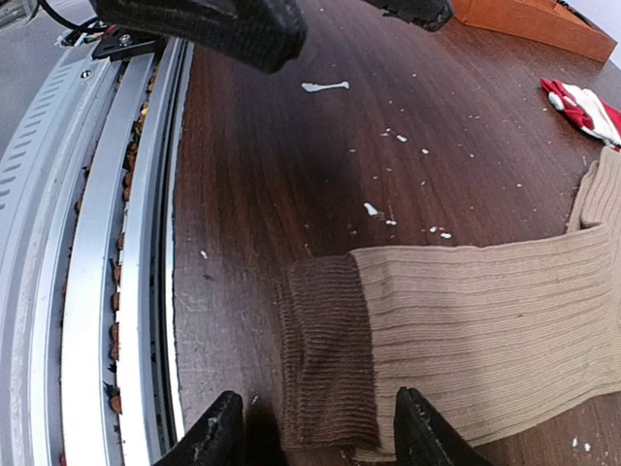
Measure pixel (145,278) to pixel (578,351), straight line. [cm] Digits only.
19.8
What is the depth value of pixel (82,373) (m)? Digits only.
0.101
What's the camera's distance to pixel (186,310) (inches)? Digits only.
4.8
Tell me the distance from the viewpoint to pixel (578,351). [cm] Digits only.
11.0
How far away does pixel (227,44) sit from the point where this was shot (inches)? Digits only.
2.7
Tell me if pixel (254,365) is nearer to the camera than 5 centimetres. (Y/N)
N.
